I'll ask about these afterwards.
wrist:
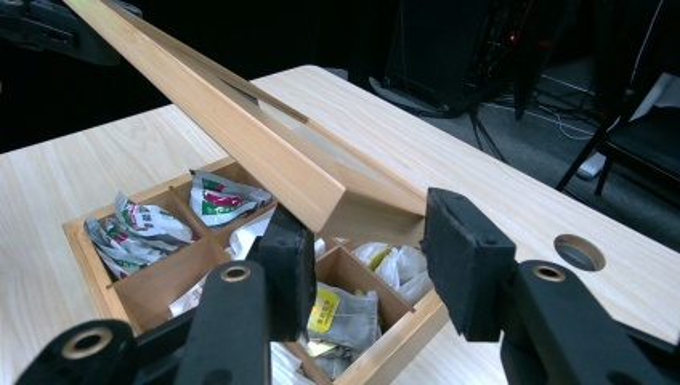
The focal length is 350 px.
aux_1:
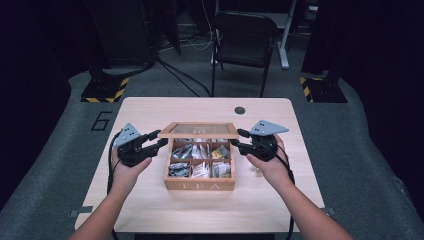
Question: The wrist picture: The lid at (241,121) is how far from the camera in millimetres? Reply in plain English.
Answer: Relative to the camera, the lid at (241,121) sits at a depth of 87 mm.

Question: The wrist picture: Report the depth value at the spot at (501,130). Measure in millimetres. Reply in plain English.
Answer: The camera depth at the spot at (501,130) is 1746 mm.

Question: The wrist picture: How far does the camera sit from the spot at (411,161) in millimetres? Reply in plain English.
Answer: The distance between the lens and the spot at (411,161) is 472 mm.

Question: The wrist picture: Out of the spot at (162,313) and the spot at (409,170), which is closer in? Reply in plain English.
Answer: Of the spot at (162,313) and the spot at (409,170), the camera is closer to the spot at (162,313).

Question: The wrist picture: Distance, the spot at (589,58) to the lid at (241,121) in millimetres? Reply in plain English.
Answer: Measured point to point, the spot at (589,58) and the lid at (241,121) are 2346 mm apart.

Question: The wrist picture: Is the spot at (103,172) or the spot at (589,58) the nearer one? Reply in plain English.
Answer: Between the spot at (103,172) and the spot at (589,58), the one more in the foreground is the spot at (103,172).

